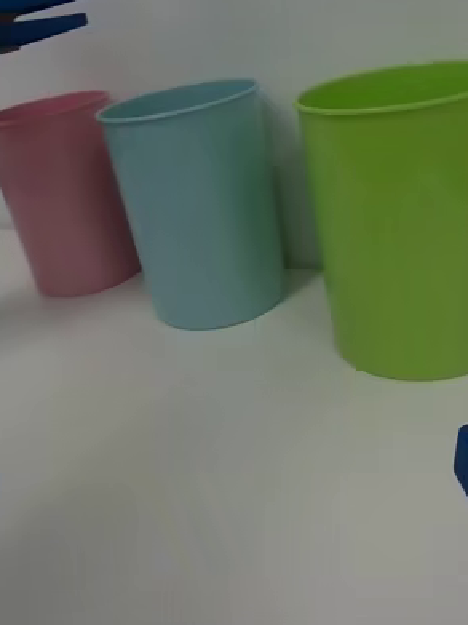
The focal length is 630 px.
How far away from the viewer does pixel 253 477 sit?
0.42 meters

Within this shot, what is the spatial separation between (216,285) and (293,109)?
18.9 centimetres

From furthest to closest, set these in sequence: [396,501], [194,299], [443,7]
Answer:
[194,299]
[443,7]
[396,501]

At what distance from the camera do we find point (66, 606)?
36.0cm

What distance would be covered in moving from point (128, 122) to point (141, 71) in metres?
0.21

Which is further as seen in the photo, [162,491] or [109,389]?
[109,389]

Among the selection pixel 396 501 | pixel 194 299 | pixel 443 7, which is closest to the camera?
pixel 396 501

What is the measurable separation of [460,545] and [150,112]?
1.592 feet

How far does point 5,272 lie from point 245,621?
0.62 metres

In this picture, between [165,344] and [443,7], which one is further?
[165,344]

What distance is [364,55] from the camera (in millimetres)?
529

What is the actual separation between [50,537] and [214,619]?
5.01 inches

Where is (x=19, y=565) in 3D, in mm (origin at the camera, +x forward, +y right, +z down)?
(392, -132, 155)

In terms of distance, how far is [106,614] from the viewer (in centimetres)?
35.2

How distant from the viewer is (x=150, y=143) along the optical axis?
509 mm

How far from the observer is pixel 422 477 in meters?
0.40

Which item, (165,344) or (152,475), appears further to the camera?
(165,344)

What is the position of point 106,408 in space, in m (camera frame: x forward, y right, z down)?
(0.518, -0.105, 0.078)

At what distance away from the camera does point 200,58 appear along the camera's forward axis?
63.0cm

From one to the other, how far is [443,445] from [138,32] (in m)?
0.51

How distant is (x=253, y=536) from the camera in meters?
0.38

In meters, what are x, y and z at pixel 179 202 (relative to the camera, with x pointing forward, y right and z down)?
(0.535, -0.047, -0.095)

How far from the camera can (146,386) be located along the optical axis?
0.54 meters
